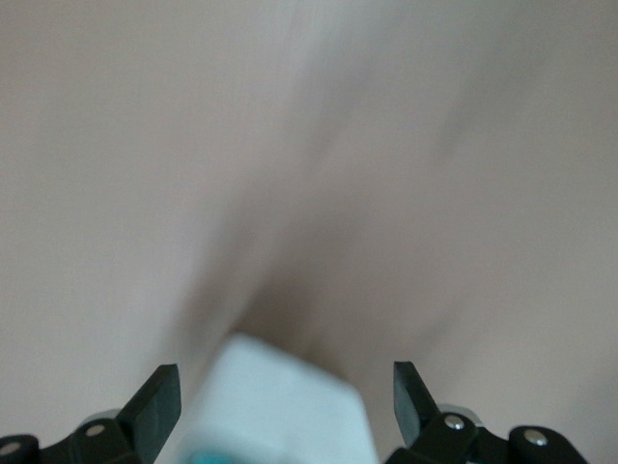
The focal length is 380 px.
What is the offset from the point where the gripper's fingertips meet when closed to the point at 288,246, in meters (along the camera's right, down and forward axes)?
(-0.008, -0.049, 0.136)

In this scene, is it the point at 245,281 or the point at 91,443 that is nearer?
the point at 91,443

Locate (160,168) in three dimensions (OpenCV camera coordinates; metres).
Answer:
(-0.112, -0.048, 0.277)

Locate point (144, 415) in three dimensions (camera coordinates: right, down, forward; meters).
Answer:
(-0.053, 0.058, 0.118)

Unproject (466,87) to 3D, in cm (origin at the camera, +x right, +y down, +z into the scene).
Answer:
(11.3, -10.6, 27.0)

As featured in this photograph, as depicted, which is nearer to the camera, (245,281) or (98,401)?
(245,281)

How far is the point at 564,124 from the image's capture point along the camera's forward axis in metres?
0.28

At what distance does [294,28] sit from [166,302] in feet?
0.76

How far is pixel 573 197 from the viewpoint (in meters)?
0.30

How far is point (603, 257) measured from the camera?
315mm

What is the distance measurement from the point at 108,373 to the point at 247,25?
1.002ft

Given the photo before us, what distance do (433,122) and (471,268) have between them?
12.6 centimetres

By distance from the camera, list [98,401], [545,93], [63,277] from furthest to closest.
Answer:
1. [98,401]
2. [63,277]
3. [545,93]

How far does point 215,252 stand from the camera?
298 millimetres

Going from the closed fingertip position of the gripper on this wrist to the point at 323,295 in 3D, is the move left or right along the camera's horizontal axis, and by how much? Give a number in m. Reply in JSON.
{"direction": "right", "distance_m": 0.021}

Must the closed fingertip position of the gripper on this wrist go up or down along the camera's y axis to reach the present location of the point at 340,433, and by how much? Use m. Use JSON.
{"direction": "down", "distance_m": 0.094}

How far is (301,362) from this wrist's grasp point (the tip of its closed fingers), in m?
0.18

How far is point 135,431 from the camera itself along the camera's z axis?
0.11 metres

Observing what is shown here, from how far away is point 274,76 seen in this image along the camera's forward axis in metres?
0.26

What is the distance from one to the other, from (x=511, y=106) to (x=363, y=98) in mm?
111

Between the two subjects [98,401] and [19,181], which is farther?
[98,401]

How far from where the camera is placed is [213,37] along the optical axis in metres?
0.25

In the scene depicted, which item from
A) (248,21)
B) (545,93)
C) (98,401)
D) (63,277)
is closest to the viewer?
(248,21)

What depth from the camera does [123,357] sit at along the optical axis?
1.054 ft

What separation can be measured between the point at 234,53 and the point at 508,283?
285mm

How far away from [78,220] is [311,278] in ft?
0.61

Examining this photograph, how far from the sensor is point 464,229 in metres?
0.30
